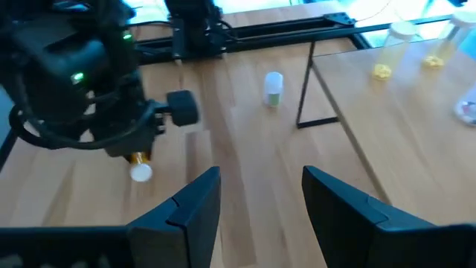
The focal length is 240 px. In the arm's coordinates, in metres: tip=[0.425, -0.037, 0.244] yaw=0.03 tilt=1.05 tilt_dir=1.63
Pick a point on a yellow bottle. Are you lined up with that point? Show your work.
Yellow bottle: pixel (141, 170)
Where the gripper would land if it went straight down: below the image
Error right in the image ≈ -0.180 m
Error up in the image ≈ 0.138 m
Image right, in the arm's axes = (cos(yaw), sin(yaw)) = (cos(0.03), sin(0.03)) = (1.000, 0.030)
Image up, in the arm's axes = (-sin(yaw), cos(yaw)) = (-0.030, 1.000)
Move = error right · image right + error up · image up = -0.180 · (1.000, 0.030) + 0.138 · (-0.030, 1.000) = (-0.184, 0.133) m
New position = tip + move = (0.425, -0.037) + (-0.184, 0.133) = (0.241, 0.096) m
Length of the move = √((-0.184)² + 0.133²) = 0.227 m
Lined up (within 0.02 m)? 0.227 ≥ 0.02, so no
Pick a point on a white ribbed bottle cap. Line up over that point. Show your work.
White ribbed bottle cap: pixel (463, 18)
Where the gripper would land if it went straight down: below the image
Error right in the image ≈ 0.220 m
Error up in the image ≈ 0.198 m
Image right, in the arm's axes = (cos(yaw), sin(yaw)) = (cos(0.03), sin(0.03)) = (1.000, 0.030)
Image up, in the arm's axes = (-sin(yaw), cos(yaw)) = (-0.030, 1.000)
Move = error right · image right + error up · image up = 0.220 · (1.000, 0.030) + 0.198 · (-0.030, 1.000) = (0.214, 0.205) m
New position = tip + move = (0.425, -0.037) + (0.214, 0.205) = (0.639, 0.168) m
Length of the move = √(0.214² + 0.205²) = 0.296 m
Already lined up (within 0.02 m)? 0.296 ≥ 0.02, so no
